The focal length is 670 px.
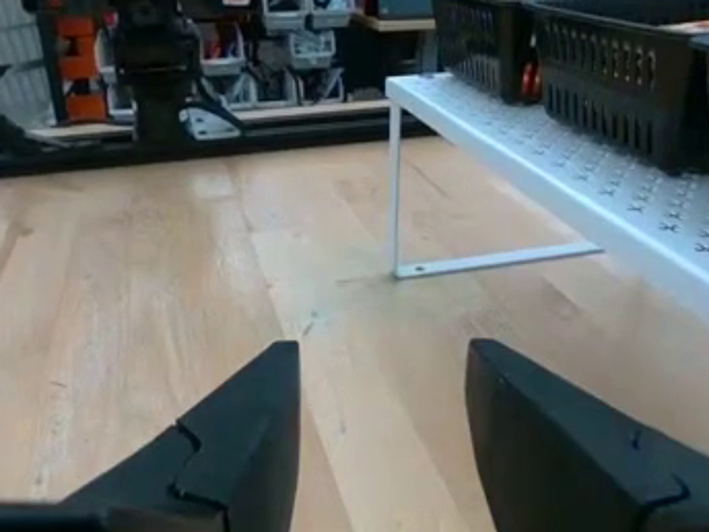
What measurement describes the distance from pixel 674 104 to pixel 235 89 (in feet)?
7.78

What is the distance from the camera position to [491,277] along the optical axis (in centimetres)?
48.1

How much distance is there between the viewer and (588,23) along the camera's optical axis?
26.9 cm

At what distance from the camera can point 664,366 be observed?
385 millimetres

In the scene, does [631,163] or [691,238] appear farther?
[631,163]

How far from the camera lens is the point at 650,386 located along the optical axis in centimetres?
36.8

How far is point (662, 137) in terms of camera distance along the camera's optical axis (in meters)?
0.25

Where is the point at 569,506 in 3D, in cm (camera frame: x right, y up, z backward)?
(2.3, -2.6, -7.3)

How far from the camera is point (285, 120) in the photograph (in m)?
0.80

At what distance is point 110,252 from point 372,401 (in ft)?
0.89

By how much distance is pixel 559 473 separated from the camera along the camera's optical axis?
75 millimetres

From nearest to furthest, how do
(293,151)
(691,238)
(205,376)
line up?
(691,238) → (205,376) → (293,151)

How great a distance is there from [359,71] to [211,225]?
7.186 feet

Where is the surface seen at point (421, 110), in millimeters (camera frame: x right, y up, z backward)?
(37, 88, -378)

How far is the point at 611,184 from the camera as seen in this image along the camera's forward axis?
0.825 feet

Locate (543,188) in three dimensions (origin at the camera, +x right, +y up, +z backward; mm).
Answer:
(72, 30, -260)

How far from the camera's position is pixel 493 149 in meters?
0.30

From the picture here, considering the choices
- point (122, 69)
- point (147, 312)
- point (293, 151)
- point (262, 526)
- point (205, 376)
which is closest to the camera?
point (262, 526)

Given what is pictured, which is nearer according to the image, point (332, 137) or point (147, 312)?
point (147, 312)

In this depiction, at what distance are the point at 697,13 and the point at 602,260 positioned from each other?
209 mm

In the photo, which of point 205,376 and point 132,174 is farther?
point 132,174

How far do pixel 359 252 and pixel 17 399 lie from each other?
26.1 centimetres

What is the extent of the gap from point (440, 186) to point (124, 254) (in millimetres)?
300
